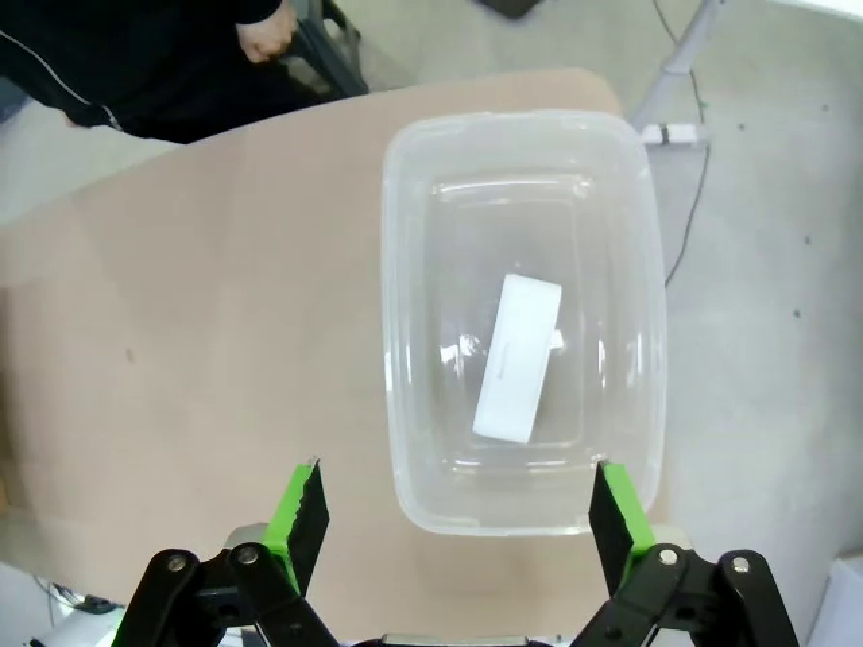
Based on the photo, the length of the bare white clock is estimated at five inches.
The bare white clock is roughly two inches across.
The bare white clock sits fifteen inches from the camera.
